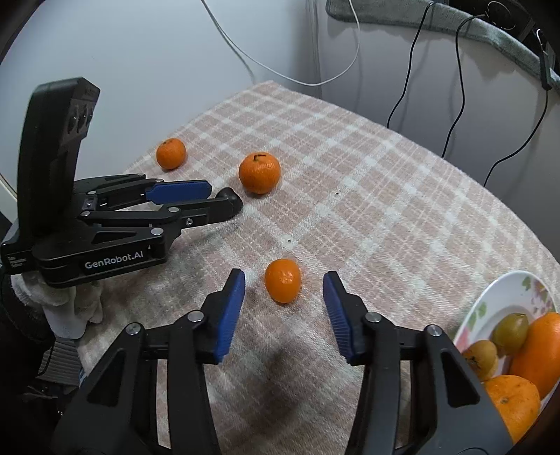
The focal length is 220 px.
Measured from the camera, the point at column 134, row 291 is 15.1 cm away.
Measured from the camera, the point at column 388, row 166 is 19.2 cm away.
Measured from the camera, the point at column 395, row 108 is 33.1 cm away.
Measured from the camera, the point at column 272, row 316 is 13.4 cm away.
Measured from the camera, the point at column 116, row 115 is 20.6 cm away.
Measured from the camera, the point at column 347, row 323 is 7.5 cm away.
